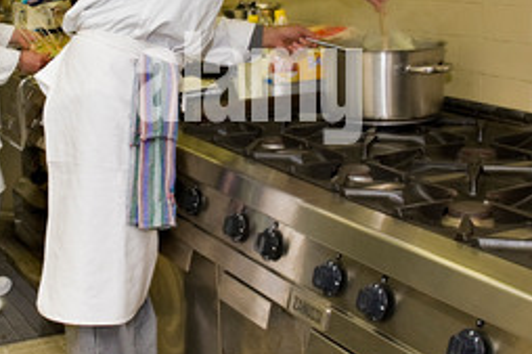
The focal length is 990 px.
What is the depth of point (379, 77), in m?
2.639
